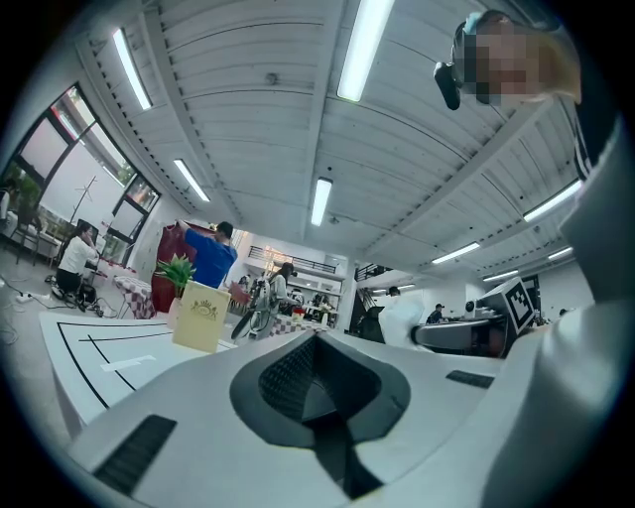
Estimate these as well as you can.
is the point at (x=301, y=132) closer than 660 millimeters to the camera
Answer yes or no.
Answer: No
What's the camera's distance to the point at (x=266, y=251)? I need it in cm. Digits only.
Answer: 453.4
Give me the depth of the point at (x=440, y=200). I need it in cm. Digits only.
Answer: 185.9
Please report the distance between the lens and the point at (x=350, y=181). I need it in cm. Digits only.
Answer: 223.7
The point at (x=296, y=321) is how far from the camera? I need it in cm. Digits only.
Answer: 202.5
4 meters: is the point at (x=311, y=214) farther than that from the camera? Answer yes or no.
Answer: No
